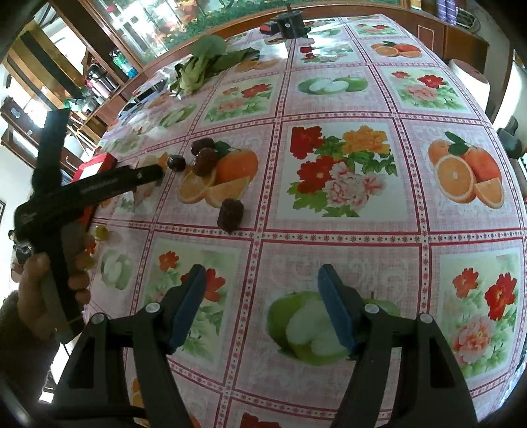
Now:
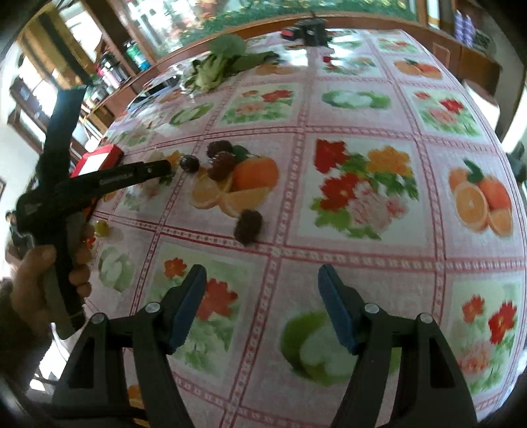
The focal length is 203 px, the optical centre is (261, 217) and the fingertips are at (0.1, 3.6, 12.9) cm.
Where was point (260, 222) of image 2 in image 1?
[242, 210]
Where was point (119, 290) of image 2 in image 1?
[120, 288]
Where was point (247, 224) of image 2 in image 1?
[230, 212]
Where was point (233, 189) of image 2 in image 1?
[217, 182]
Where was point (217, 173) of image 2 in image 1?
[201, 170]
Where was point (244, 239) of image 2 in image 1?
[228, 227]
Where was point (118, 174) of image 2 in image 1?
[103, 180]
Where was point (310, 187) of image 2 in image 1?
[288, 173]
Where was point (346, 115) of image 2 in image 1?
[322, 101]
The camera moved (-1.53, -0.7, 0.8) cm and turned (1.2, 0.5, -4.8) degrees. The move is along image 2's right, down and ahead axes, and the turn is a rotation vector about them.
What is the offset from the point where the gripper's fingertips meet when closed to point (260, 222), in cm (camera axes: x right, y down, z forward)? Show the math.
Same point in image 1: (242, 210)
Lens distortion: small
Without the rotation = (242, 210) rotated by (-1.2, -0.5, 4.8) degrees = (241, 213)
Shift in x = 241 - 260 = -19 px
Pixels from centre = 241 - 261 = -20 px
Depth = (focal length × move right - pixels from centre × move ahead) / shift = (203 × (-1.53) - (-20) × 0.8) / (-19) = (-310.59 - (-16)) / (-19) = -294.59 / (-19) = 15.5 cm
Right of the camera = (x - centre x) × depth / focal length = (260 - 261) × 15.5 / 203 = -0.1 cm
Down from the camera = (y - centre y) × depth / focal length = (222 - 217) × 15.5 / 203 = 0.4 cm
From the fingertips = (right, down, depth) - fingertips = (-0.1, 0.4, 15.5) - (0.1, 3.6, 12.9) = (-0.2, -3.2, 2.6) cm
Between the fingers? no
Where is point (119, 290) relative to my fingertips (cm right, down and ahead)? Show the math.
Same point in image 1: (120, 288)
Lens distortion: too large to triangulate
Depth by eye ≈ 16.4 cm
Right of the camera ≈ -14.8 cm
Down from the camera ≈ 7.7 cm
From the fingertips = (right, down, depth) - fingertips = (-14.8, 7.7, 16.4) - (0.1, 3.6, 12.9) = (-14.9, 4.1, 3.5) cm
Between the fingers? no
